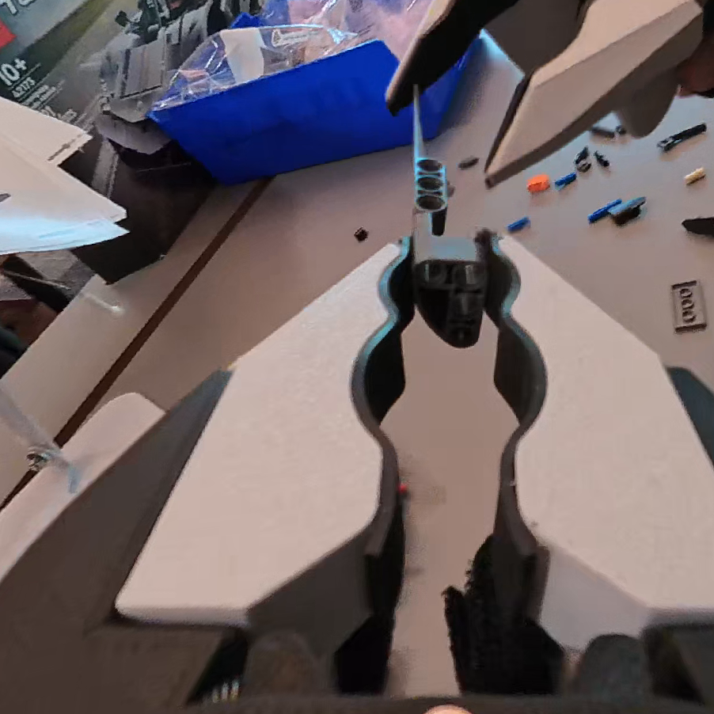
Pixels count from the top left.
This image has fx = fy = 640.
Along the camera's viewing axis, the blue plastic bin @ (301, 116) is 57.7 cm out.
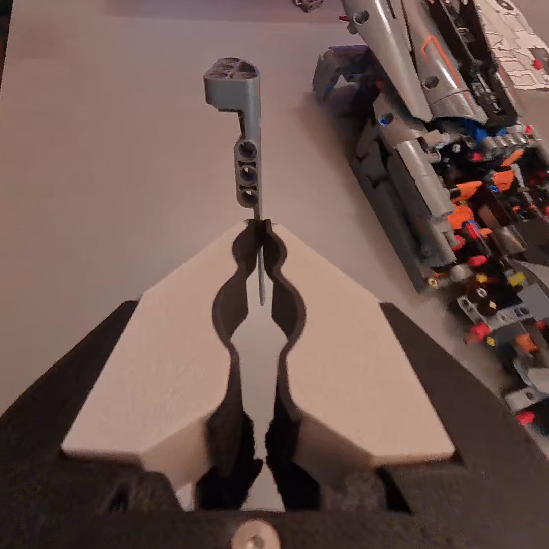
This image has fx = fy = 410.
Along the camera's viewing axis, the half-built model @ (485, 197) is 25.8 cm out.
